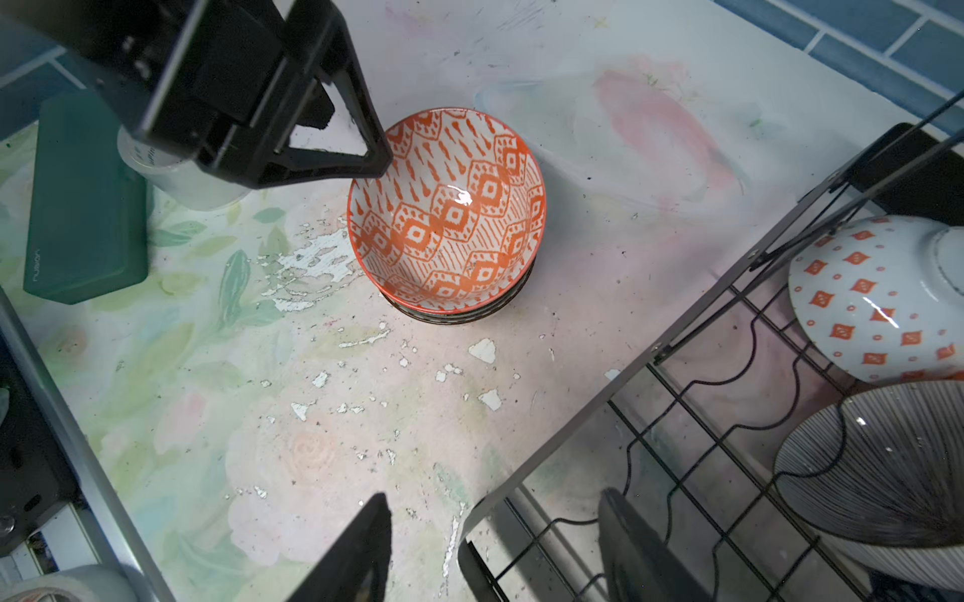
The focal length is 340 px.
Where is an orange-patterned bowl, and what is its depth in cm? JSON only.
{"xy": [447, 222], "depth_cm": 24.6}
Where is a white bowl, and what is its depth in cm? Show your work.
Position in the image: (878, 279)
Opposite edges: (876, 217), (876, 383)
Size in pixels = 383 - 217 = 166 px
Actual size ~ 10.3 cm
Depth = focal length * actual size / size in pixels = 340 * 10.3 / 166 = 21.1 cm
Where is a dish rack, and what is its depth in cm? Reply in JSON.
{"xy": [647, 406], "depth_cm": 25.2}
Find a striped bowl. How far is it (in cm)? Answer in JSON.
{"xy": [881, 504], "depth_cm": 19.9}
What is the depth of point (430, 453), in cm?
24.3
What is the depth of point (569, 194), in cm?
31.1
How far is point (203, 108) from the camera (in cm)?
10.5
